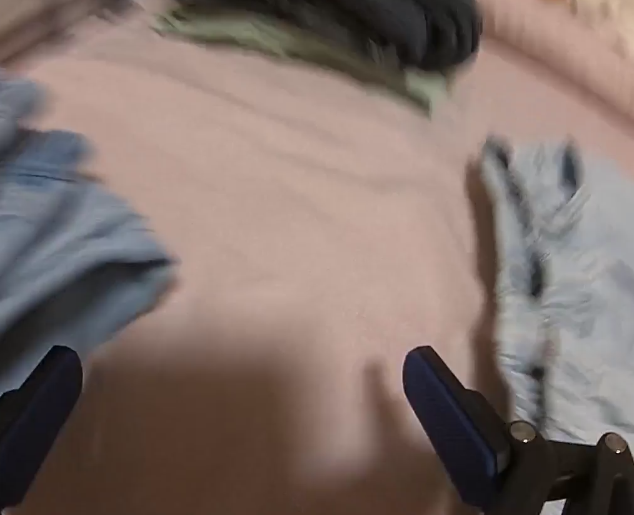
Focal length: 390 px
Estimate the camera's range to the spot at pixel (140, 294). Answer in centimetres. About 14cm.
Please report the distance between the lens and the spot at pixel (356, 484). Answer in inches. 5in or so.
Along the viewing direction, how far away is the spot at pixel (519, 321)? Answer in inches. Somewhere near 6in.
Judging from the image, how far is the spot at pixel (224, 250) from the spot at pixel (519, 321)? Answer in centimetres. approx 14cm
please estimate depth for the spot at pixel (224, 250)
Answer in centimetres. Depth: 16cm.
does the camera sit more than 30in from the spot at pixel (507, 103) Nope.
